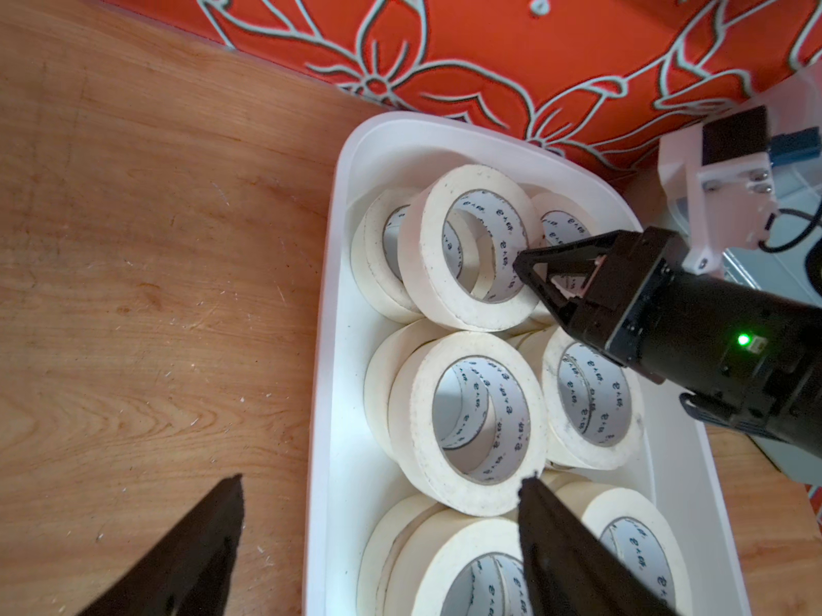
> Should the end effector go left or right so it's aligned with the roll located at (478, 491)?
right
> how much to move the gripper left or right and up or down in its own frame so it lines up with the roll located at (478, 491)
6.6 cm to the right, 11.5 cm down
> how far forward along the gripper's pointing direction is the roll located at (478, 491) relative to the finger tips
approx. 8.3 cm
